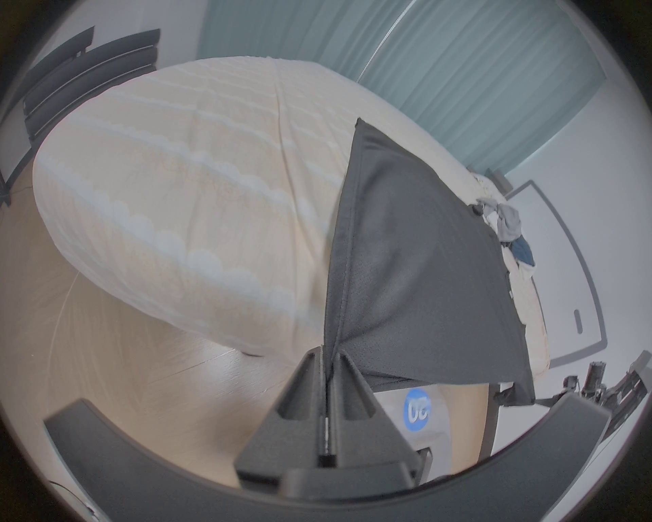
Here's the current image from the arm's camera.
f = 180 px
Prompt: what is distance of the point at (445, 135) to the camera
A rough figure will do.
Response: 116 centimetres

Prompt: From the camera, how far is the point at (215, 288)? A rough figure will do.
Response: 10 centimetres

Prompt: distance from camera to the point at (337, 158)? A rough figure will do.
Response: 21 centimetres

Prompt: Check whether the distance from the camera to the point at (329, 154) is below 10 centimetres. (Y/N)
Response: N

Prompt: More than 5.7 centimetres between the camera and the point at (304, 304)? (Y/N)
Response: Y

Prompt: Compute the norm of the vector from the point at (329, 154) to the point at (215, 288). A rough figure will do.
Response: 20 centimetres

